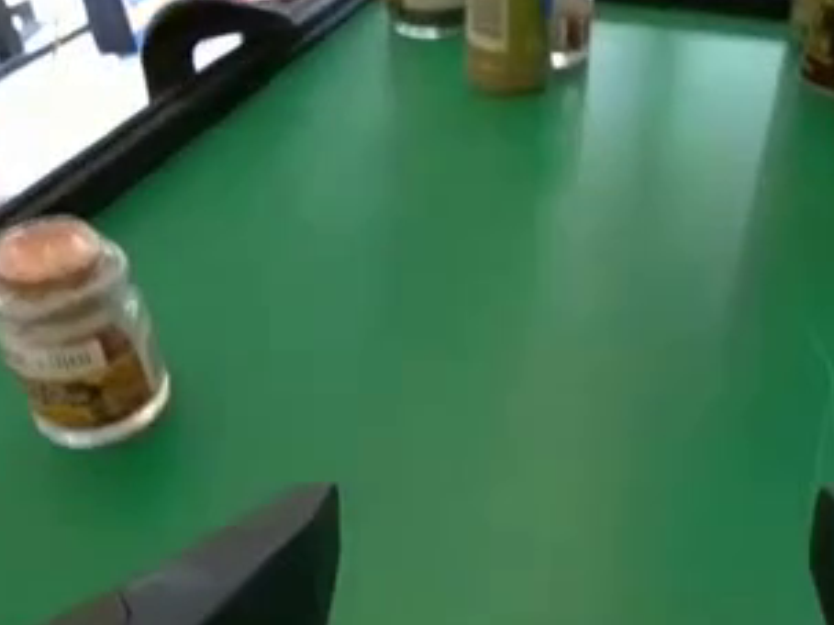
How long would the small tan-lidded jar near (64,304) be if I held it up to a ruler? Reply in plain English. The object referred to as the small tan-lidded jar near (64,304) is roughly 6.7 cm long.
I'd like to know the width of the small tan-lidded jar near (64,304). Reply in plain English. The physical width of the small tan-lidded jar near (64,304) comes out to 4.0 cm.
